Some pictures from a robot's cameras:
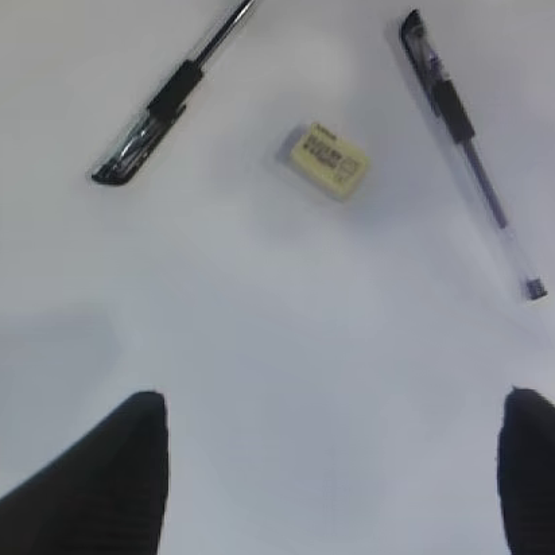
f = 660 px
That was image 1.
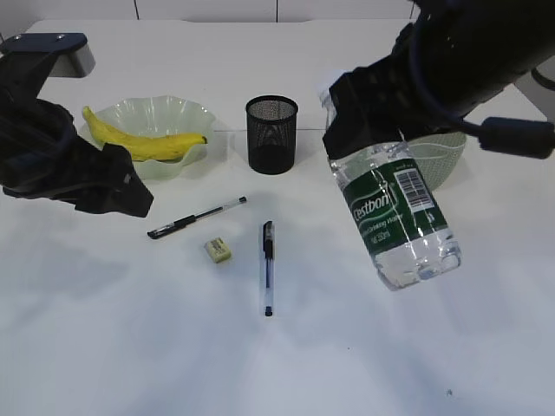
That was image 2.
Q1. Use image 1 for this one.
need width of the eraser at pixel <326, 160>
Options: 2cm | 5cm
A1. 2cm

